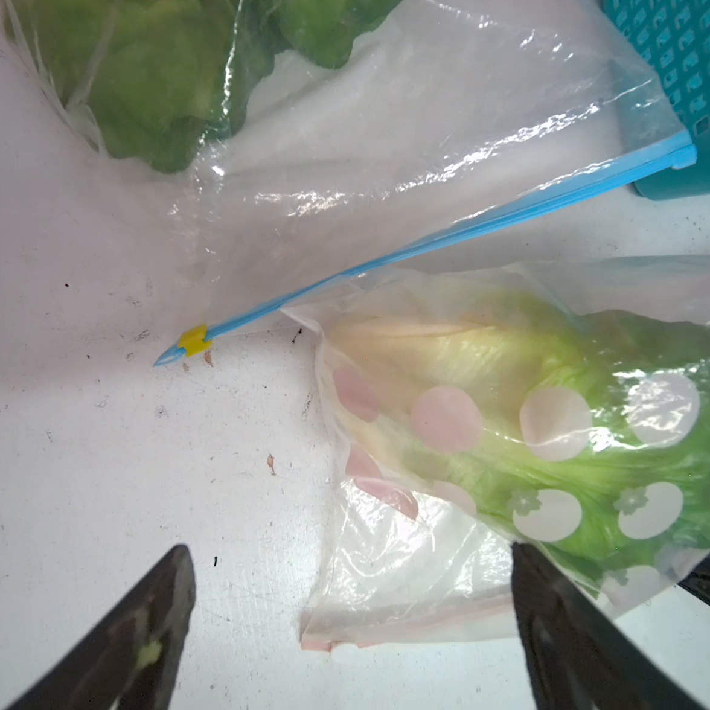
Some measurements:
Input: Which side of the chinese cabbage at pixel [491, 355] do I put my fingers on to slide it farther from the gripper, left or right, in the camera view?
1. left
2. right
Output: 1
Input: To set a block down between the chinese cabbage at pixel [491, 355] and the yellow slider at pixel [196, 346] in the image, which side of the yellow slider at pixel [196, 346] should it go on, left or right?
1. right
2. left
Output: 1
